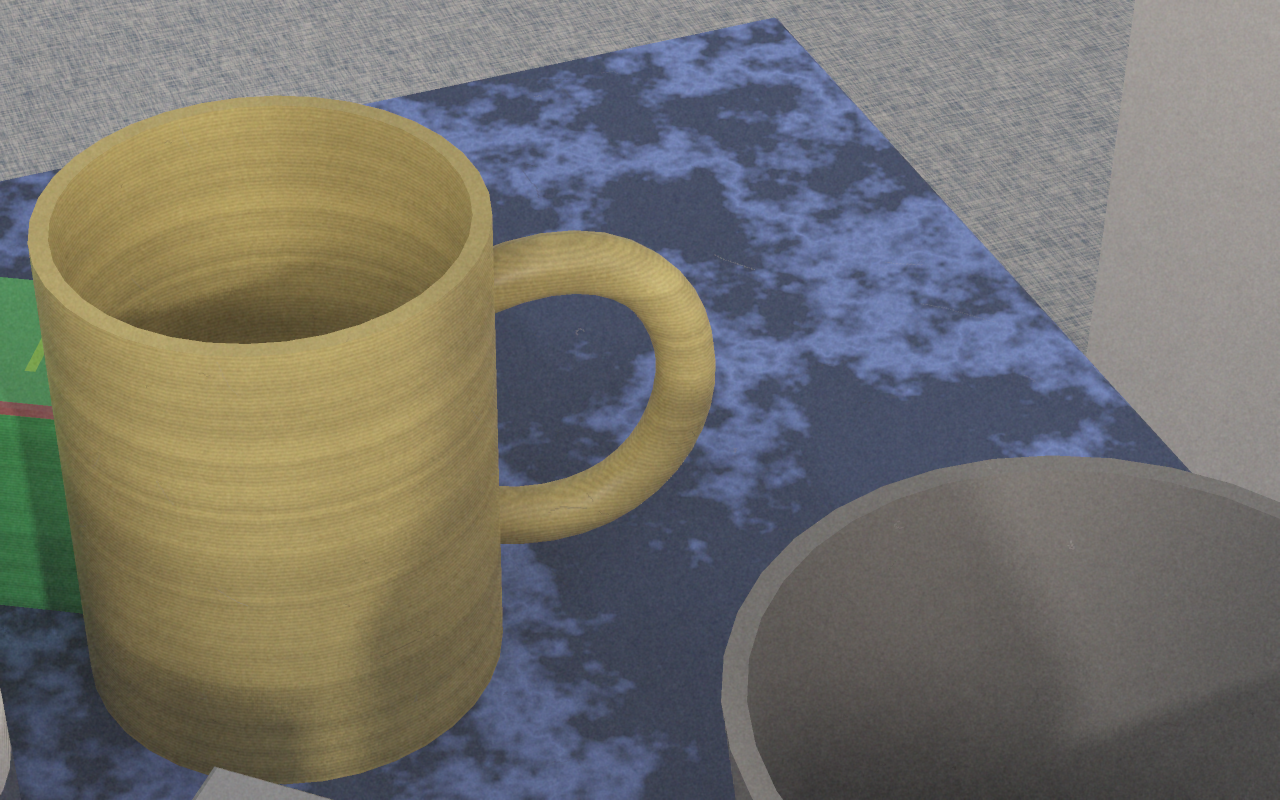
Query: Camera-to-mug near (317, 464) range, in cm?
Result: 40.9
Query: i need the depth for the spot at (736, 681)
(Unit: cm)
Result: 32.6
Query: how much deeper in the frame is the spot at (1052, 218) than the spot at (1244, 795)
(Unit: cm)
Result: 144.4
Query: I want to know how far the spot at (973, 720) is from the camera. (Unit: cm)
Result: 37.5
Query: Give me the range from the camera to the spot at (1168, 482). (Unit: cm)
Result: 35.6
